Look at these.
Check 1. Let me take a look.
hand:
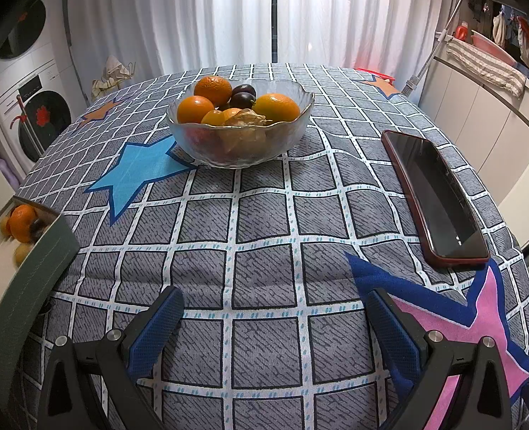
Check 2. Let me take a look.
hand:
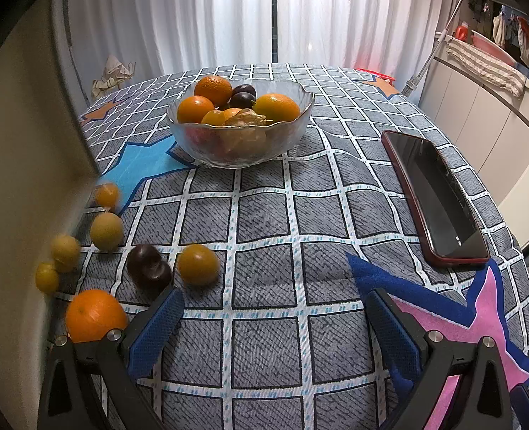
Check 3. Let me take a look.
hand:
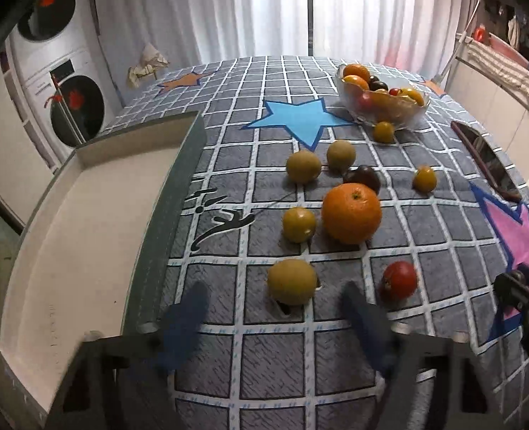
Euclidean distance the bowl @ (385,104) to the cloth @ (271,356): 9.8 inches
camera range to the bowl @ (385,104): 7.4 inches
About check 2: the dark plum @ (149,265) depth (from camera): 4.2 inches
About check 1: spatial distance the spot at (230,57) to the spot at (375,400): 61.9 inches
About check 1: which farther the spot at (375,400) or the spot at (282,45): the spot at (282,45)
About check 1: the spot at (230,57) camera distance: 44.9 inches
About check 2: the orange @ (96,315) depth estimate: 3.1 inches
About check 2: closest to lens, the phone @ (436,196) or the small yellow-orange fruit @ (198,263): the small yellow-orange fruit
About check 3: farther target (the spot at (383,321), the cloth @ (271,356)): the cloth @ (271,356)
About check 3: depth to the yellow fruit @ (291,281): 4.1 inches
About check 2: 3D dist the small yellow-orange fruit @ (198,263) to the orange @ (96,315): 2.6 inches
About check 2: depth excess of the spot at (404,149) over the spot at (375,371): 4.1 inches
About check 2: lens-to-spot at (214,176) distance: 6.8 inches
